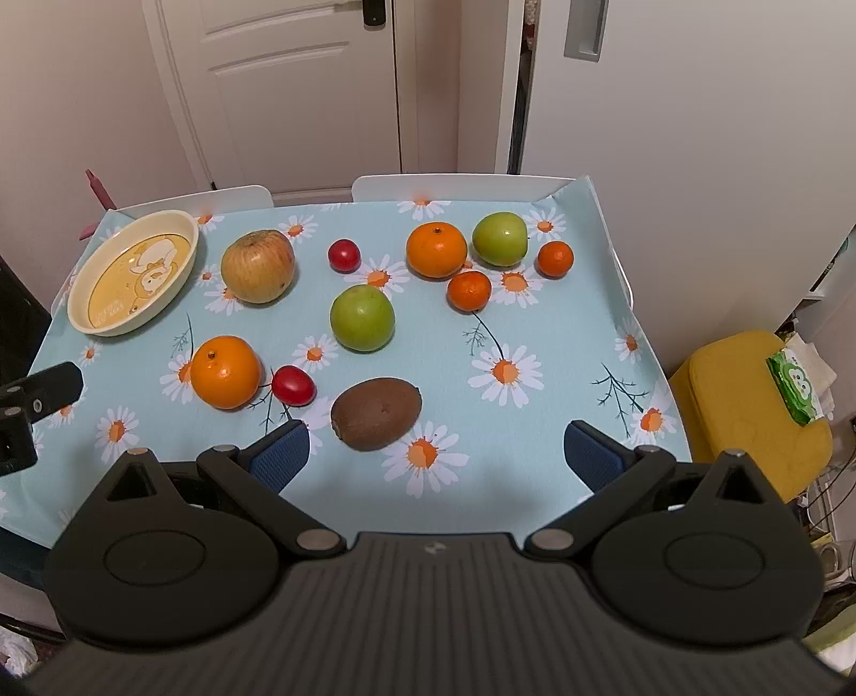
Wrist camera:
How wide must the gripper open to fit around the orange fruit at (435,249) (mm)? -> 58 mm.
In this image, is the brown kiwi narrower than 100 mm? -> Yes.
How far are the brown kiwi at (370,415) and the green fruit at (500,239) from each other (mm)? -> 208 mm.
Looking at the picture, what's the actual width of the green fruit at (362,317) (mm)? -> 53 mm.
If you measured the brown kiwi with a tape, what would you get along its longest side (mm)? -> 67 mm.
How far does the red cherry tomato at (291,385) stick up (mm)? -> 26 mm.
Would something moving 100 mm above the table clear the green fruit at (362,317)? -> Yes.
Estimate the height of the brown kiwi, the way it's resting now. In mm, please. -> 38 mm.
